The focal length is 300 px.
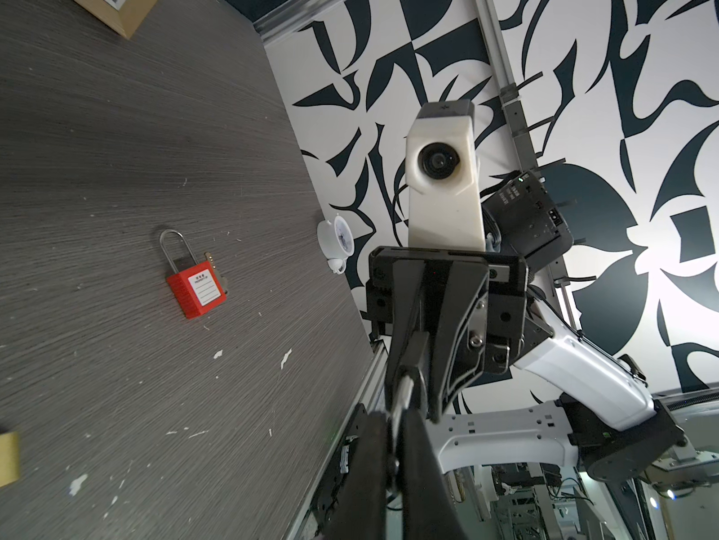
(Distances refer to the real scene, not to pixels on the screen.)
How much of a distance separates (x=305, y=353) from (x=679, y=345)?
30.20 inches

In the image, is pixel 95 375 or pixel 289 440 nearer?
pixel 95 375

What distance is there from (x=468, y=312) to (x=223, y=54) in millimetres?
574

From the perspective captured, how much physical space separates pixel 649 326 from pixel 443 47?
2.306 ft

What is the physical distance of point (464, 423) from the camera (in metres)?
0.424

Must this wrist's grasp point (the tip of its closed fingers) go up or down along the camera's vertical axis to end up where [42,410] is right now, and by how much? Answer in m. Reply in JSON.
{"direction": "down", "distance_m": 0.039}

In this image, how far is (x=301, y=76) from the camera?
2.288 feet

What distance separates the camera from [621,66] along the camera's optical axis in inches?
19.77

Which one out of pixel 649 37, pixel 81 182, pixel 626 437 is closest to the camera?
pixel 81 182

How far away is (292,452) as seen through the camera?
0.416 meters

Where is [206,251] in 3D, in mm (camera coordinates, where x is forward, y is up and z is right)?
(377, 22, -178)

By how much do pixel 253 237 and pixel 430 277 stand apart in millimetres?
344

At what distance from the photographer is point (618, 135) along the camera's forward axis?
20.76 inches

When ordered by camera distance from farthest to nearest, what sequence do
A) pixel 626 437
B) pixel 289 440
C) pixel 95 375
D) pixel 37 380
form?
pixel 289 440 > pixel 626 437 > pixel 95 375 > pixel 37 380

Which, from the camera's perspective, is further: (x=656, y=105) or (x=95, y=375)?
(x=656, y=105)

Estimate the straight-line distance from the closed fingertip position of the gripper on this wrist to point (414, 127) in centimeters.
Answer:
12.6

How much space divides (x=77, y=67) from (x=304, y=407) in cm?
43.4

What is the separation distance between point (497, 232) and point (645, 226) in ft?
1.857

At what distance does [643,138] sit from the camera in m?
0.516

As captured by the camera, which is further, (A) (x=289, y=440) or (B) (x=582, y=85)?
(B) (x=582, y=85)

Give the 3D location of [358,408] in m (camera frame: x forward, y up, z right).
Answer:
(0.581, -0.244, 0.003)

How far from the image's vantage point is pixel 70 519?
22.6 centimetres

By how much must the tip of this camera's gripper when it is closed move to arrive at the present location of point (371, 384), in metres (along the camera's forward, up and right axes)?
(0.581, -0.188, 0.022)

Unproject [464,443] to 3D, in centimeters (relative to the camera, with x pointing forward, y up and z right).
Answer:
(40.4, -21.9, 14.5)

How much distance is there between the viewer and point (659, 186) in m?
0.525

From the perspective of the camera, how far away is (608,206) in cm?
56.0

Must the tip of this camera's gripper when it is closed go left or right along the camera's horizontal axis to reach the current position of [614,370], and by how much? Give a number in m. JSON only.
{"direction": "right", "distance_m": 0.263}
